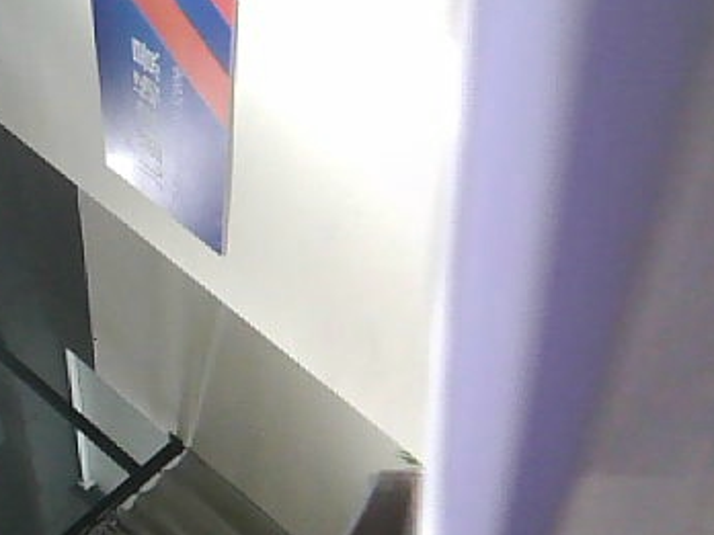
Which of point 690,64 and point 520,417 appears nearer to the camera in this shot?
point 520,417

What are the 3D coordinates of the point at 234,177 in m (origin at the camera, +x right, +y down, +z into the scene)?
(-0.196, -0.145, 1.653)

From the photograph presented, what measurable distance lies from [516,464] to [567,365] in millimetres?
38

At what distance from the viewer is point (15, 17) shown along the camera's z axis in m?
1.812

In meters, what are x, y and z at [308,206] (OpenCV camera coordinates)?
(-0.074, -0.095, 1.567)

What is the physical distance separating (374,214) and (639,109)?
49.32 inches

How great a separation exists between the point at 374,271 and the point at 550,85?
1352 millimetres

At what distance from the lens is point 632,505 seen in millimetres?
340

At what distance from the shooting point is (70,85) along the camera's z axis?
5.982 ft

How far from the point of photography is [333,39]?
4.341 ft

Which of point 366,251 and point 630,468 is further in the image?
point 366,251

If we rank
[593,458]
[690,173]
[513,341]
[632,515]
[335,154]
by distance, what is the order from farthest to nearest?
[335,154] → [632,515] → [593,458] → [690,173] → [513,341]

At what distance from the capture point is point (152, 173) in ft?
5.944

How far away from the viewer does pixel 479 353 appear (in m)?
0.196

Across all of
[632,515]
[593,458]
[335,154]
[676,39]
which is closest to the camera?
[676,39]

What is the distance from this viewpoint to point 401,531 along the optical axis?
100 millimetres

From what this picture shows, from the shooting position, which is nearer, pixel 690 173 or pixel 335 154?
pixel 690 173

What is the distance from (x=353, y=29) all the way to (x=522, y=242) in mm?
1140

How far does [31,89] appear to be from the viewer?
192.1cm

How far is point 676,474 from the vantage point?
332mm

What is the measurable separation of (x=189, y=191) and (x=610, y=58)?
1593 mm

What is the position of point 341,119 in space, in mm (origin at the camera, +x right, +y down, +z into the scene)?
(-21, -203, 1403)

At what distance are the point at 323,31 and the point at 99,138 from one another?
26.89 inches
